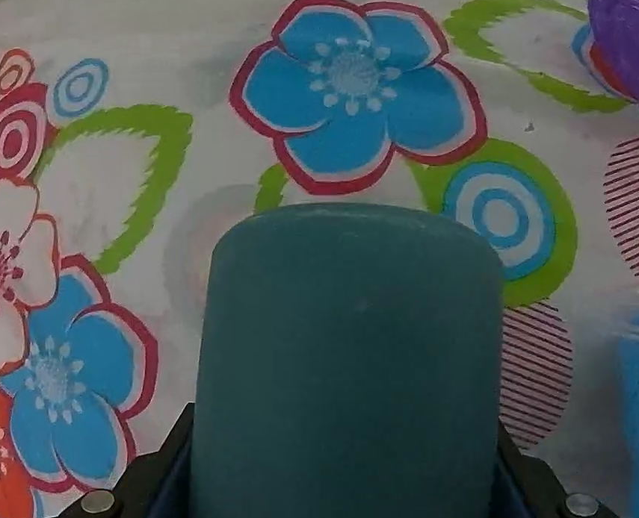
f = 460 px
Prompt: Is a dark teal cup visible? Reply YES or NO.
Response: YES

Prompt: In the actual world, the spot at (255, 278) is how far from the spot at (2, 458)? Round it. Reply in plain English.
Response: Estimated: 14 cm.

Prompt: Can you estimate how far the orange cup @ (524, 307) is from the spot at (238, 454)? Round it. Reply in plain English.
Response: I can't spot any orange cup.

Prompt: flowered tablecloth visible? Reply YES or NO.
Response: YES

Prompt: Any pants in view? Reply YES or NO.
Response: NO

